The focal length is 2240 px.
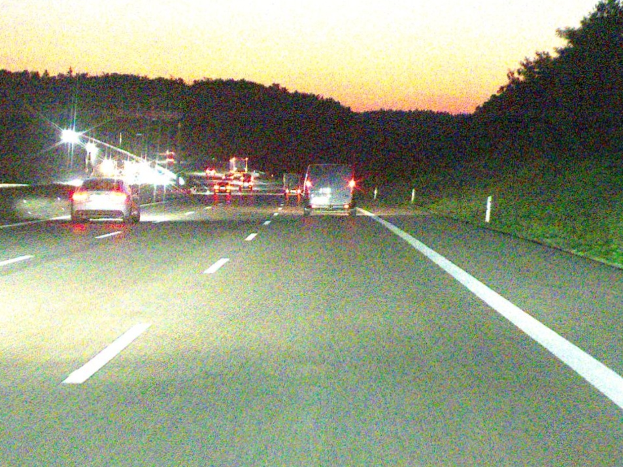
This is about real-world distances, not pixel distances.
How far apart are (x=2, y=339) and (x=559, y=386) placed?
592 cm

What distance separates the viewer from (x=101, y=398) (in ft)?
49.6

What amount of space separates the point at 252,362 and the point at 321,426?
15.0ft

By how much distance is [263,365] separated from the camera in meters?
17.8

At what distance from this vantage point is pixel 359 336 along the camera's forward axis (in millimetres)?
20780

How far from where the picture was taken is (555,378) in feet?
55.8

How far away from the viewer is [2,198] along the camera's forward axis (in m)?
67.1

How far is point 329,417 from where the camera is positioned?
14.1 m

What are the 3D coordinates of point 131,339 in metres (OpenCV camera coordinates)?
(-1.62, 0.95, 20.22)

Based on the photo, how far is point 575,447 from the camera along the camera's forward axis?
41.4ft

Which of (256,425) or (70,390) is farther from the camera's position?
(70,390)

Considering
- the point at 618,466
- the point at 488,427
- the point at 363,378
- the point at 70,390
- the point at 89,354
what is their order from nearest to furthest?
the point at 618,466
the point at 488,427
the point at 70,390
the point at 363,378
the point at 89,354

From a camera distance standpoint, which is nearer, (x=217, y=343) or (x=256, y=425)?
(x=256, y=425)

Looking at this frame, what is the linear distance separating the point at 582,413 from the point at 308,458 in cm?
310

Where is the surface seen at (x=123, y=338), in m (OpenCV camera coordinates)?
(-1.69, 0.94, 20.25)

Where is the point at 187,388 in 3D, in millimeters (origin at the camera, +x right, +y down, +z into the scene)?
(-878, 1087, 15836)

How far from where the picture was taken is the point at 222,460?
11.9 metres

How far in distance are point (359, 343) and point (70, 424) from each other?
21.3 ft

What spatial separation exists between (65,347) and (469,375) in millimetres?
4040

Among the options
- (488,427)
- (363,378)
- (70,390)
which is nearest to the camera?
(488,427)

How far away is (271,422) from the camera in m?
13.8

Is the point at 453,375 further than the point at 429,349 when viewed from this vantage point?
No

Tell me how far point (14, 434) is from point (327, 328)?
907 centimetres
